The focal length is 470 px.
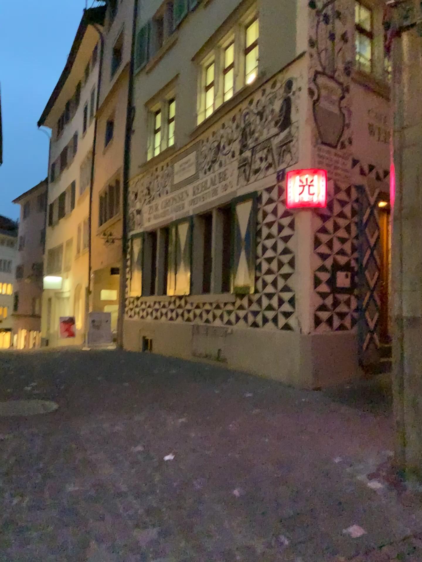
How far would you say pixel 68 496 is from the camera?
283 centimetres

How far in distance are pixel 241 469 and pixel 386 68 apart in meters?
3.16

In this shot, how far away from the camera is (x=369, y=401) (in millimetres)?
4945

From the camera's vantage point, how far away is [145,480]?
310 cm

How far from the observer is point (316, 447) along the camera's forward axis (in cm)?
373

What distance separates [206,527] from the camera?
101 inches

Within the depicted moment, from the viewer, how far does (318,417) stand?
14.8 feet

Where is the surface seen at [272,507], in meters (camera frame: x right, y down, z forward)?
(0.38, 1.40, 2.80)

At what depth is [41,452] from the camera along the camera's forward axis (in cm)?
351

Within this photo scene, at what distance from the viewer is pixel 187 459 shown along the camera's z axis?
3502 millimetres

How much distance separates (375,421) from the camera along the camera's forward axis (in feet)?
14.2

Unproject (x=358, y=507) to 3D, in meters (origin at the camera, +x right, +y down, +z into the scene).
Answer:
(0.89, 1.40, 2.81)

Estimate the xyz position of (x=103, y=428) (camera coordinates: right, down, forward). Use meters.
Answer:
(-0.95, 1.36, 4.13)

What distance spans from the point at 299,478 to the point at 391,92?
2892 mm
